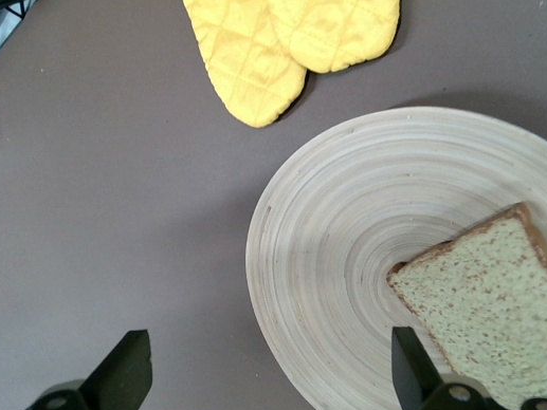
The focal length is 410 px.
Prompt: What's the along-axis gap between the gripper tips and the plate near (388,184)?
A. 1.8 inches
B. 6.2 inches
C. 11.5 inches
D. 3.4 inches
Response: B. 6.2 inches

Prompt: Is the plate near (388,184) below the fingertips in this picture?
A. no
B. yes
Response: A. no

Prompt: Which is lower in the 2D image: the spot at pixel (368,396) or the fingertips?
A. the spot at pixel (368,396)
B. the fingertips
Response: A. the spot at pixel (368,396)

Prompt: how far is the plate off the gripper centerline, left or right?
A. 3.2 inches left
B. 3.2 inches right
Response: B. 3.2 inches right

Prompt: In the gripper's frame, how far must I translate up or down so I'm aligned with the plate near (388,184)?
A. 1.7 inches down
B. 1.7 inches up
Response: B. 1.7 inches up

